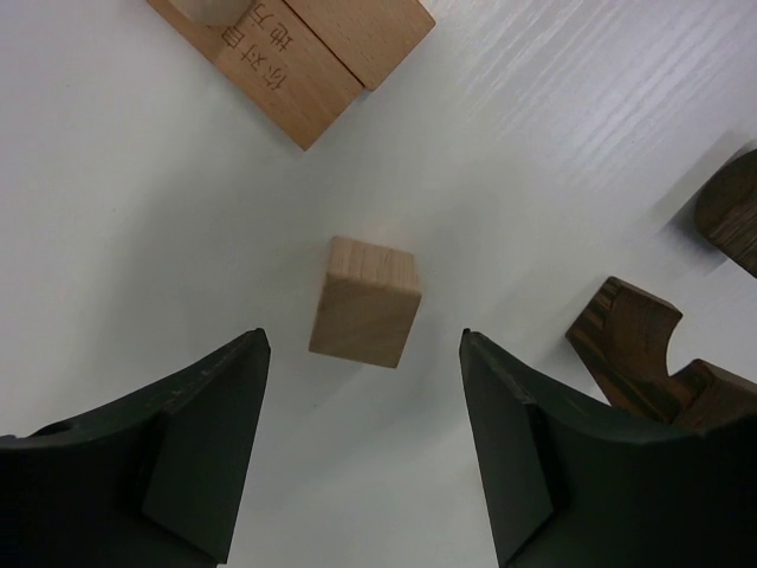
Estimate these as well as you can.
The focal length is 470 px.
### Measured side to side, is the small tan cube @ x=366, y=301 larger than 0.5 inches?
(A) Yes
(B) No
(A)

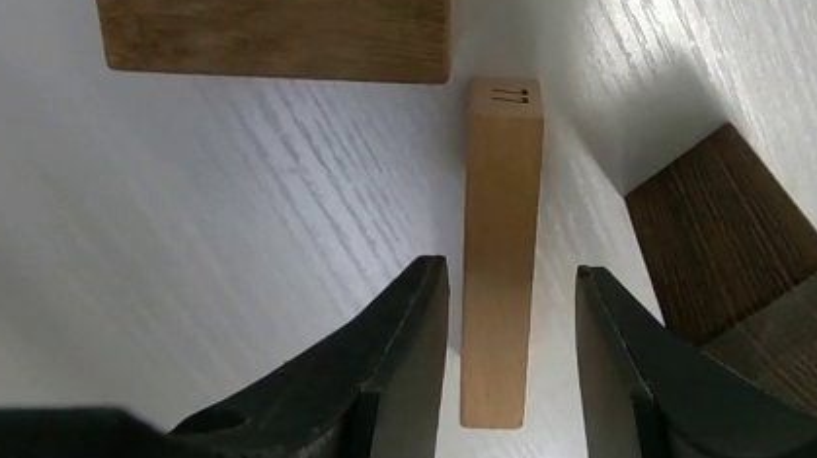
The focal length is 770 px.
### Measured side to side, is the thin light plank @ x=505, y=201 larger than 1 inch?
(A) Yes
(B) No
(B)

